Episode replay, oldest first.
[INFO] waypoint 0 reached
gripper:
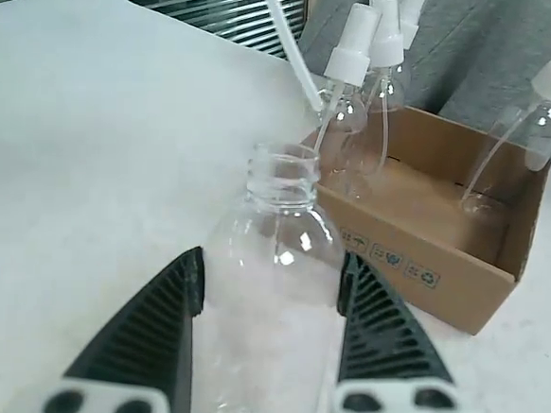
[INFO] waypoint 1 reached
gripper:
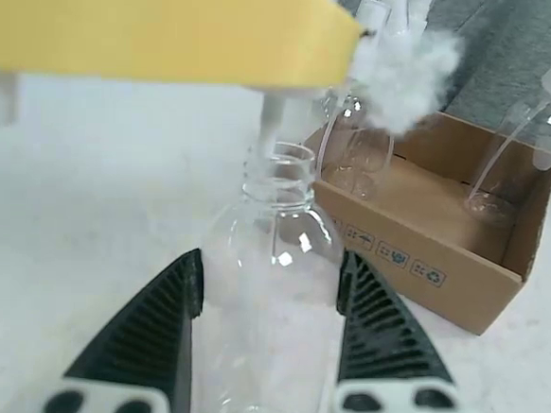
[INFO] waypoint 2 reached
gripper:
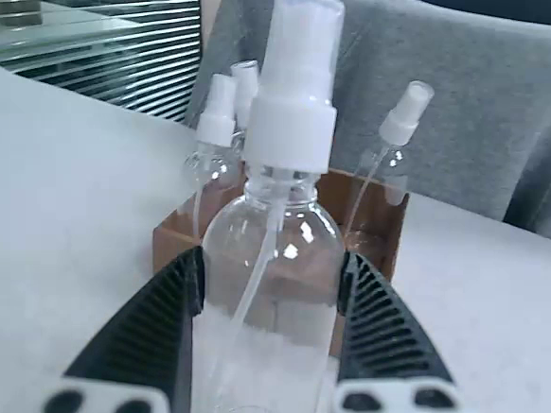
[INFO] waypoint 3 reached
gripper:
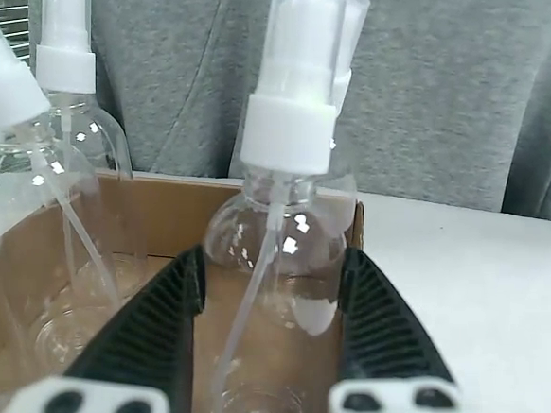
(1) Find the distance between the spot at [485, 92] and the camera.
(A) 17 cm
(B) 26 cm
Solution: (B)
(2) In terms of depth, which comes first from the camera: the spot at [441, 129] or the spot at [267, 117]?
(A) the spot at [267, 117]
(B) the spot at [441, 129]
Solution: (A)
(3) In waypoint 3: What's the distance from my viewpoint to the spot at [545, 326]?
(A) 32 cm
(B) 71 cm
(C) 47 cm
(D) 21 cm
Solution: (D)
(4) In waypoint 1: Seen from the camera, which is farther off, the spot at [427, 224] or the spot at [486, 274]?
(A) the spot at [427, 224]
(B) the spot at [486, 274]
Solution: (A)
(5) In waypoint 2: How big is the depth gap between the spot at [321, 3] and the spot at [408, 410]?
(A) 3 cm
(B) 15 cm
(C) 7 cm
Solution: (A)
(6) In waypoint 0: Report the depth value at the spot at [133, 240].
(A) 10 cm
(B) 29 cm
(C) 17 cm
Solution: (B)
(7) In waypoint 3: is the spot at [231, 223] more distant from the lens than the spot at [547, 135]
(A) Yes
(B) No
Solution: (B)
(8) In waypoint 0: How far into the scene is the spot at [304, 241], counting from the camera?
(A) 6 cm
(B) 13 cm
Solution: (B)
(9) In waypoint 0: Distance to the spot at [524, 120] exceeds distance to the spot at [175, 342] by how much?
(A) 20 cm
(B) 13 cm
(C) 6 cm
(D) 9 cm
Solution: (A)
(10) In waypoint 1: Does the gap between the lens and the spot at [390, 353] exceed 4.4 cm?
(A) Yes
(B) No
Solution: (A)
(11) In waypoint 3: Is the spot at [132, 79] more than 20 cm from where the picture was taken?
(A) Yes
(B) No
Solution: (A)
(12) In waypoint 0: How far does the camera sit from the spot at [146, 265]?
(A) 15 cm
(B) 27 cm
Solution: (B)
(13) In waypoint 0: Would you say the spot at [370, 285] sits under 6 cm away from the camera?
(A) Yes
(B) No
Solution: (B)
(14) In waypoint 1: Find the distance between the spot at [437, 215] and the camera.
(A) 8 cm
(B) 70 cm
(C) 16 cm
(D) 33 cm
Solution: (D)
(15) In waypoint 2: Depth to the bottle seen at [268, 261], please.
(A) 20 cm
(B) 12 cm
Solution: (B)
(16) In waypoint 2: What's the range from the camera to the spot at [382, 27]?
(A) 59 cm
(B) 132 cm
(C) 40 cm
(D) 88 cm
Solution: (C)
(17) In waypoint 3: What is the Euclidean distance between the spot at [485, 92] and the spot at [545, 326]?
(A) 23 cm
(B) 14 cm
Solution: (B)
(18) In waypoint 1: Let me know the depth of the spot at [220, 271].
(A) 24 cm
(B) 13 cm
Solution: (B)
